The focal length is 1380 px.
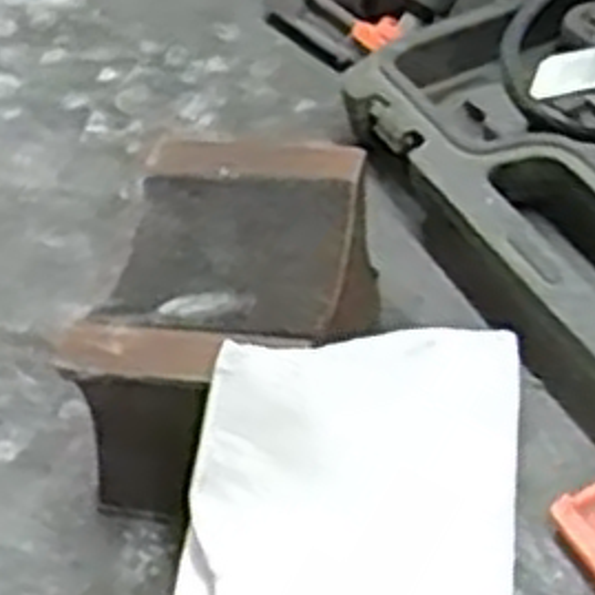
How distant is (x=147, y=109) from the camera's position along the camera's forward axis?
523 millimetres

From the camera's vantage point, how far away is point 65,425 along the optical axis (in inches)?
16.30

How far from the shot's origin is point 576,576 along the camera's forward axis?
0.35 meters

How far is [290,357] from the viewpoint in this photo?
330 mm

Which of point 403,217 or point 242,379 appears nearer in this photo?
point 242,379

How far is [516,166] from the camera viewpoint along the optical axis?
0.44m

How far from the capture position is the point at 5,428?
16.45 inches

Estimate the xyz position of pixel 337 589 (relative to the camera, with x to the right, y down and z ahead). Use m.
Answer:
(0.011, 0.075, 0.363)

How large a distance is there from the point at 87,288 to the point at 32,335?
24 millimetres

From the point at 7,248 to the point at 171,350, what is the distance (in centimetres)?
15.0

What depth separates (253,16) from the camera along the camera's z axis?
0.56 m

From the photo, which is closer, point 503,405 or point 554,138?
point 503,405

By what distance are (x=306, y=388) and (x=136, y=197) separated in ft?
0.57

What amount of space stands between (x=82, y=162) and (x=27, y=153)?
0.93 inches

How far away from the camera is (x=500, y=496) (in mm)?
361

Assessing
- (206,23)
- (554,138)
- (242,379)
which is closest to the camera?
(242,379)

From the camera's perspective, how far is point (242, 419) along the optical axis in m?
0.34

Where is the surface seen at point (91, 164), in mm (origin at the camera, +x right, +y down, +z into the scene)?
(-75, -48, 505)

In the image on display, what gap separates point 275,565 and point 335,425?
4.2 cm

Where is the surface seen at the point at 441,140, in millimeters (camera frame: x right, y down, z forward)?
(47, -51, 447)

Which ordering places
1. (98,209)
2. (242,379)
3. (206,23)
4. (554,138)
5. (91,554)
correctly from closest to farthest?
1. (242,379)
2. (91,554)
3. (554,138)
4. (98,209)
5. (206,23)

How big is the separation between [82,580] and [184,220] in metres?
0.10

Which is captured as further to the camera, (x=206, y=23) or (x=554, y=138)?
(x=206, y=23)
